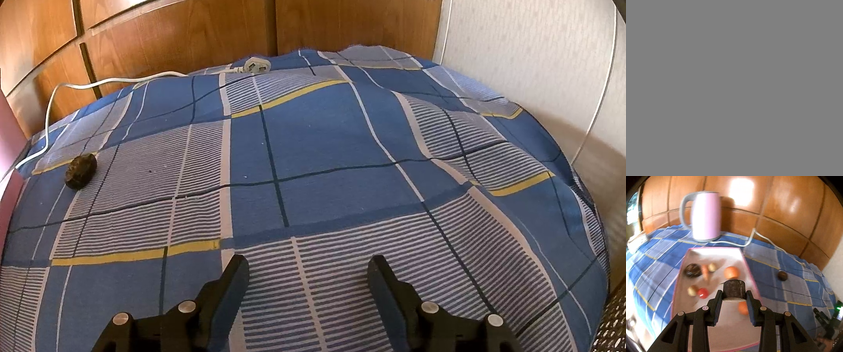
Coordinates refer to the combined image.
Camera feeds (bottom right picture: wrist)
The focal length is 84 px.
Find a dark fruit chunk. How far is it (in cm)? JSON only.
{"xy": [734, 289], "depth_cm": 11.0}
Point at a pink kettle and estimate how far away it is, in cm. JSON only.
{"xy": [706, 216], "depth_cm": 28.2}
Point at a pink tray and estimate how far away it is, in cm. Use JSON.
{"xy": [715, 250], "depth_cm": 29.1}
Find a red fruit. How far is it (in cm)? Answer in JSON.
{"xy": [703, 293], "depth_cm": 16.8}
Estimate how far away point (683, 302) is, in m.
0.160
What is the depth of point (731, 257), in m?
0.302
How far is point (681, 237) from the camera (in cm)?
37.6
